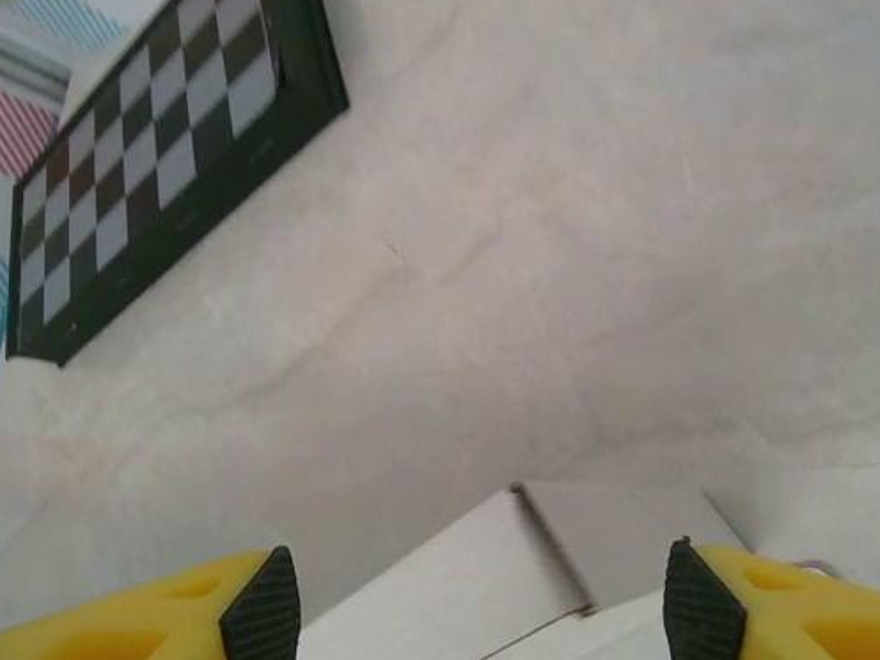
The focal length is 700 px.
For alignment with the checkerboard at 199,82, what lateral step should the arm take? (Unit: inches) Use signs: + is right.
-7.1
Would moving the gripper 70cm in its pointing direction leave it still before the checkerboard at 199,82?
No.
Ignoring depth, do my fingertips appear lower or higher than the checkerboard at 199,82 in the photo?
Lower.
